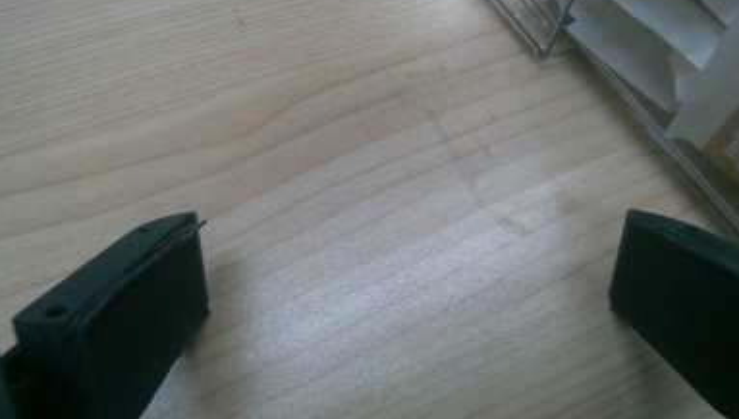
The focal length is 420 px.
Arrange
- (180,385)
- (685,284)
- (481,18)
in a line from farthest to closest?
(481,18) → (180,385) → (685,284)

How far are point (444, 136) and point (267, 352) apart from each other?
0.247 ft

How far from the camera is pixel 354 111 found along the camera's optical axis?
0.125m

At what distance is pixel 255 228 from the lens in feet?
0.360

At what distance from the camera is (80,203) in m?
0.111

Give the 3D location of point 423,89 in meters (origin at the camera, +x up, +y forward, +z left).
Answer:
(0.037, 0.128, -0.017)

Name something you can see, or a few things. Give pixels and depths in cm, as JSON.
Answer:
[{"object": "box wall", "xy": [678, 155], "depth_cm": 11.8}]

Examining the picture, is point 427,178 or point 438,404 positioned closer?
point 438,404

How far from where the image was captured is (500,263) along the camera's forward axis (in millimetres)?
107

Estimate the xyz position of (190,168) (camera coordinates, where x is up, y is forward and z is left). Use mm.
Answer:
(11, 116, 50)

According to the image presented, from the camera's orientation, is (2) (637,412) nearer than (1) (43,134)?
Yes

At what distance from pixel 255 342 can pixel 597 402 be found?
0.259 ft

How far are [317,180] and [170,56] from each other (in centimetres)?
6.6

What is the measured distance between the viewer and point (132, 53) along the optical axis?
13.2 centimetres

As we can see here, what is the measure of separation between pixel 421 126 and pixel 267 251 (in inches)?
2.23

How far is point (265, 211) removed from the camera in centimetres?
11.2

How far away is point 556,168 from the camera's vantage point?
0.118m

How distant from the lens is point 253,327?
0.328 feet
